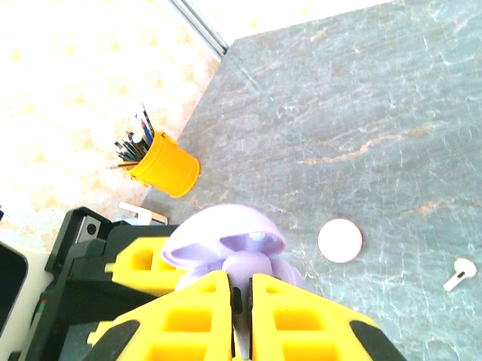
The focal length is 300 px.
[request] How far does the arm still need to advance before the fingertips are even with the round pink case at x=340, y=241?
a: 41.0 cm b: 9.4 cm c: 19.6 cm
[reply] c
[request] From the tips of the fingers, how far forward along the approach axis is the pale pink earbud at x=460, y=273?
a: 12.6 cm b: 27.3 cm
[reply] a
